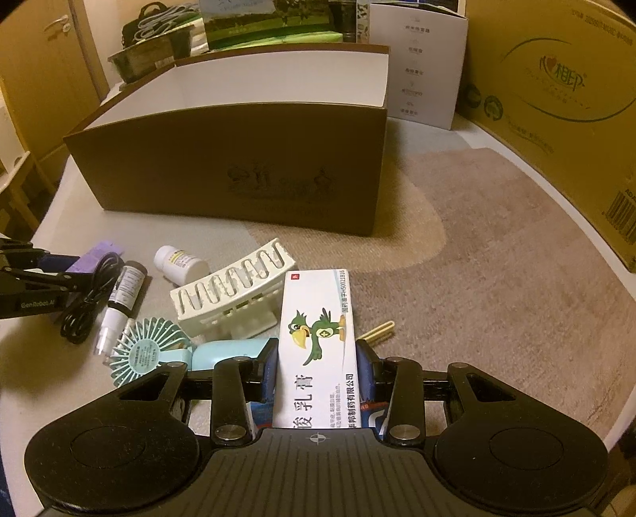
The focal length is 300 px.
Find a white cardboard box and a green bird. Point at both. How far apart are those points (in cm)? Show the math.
White cardboard box: pixel (425, 36), depth: about 27.7 cm
Green bird: pixel (323, 329), depth: about 13.9 cm
Difference in the image plane: about 36.7 cm
Depth difference = 27.7 - 13.9 = 13.8 cm
Distance = sqrt(difference in the image plane^2 + depth difference^2) = sqrt(36.7^2 + 13.8^2) = 39.2 cm
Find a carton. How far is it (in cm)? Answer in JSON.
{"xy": [317, 393], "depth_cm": 11.7}
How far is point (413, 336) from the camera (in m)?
0.20
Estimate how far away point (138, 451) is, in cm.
4.5
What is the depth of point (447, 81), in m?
0.32
